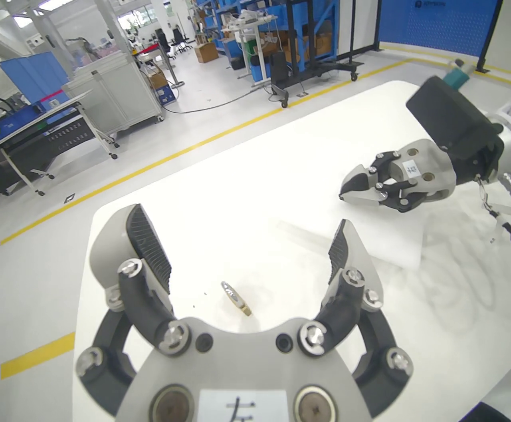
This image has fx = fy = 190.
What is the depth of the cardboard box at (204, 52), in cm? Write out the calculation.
Real size ≈ 52.6 cm
Edge pixels: (196, 55), (216, 49)
Size in pixels = √((216 - 196)² + (55 - 49)²) = 21 px
Depth = focal length · real size / size in pixels = 190 · 52.6 / 21 = 475.9 cm
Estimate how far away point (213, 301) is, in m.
0.281
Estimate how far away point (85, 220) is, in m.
1.638
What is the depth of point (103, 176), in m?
2.063
